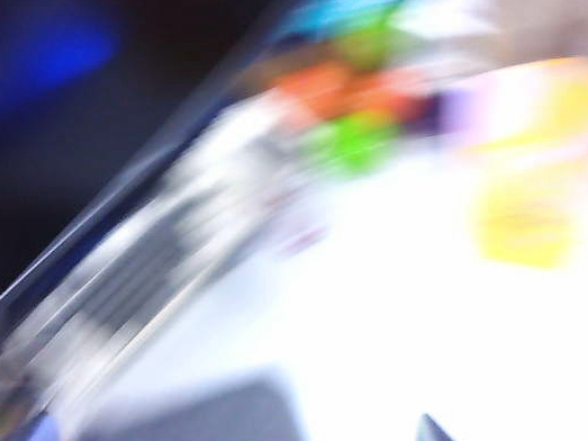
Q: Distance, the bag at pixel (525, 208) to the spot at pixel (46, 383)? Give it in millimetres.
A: My estimate is 560 millimetres.
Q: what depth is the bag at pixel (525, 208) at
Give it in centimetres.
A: The depth is 48.8 centimetres.
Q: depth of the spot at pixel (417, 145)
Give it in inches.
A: Its depth is about 26.0 inches.
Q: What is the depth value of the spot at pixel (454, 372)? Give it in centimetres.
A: The spot at pixel (454, 372) sits about 51.1 centimetres away.
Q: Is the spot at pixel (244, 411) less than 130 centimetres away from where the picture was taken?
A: Yes.
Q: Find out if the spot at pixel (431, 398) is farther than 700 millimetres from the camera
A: No.
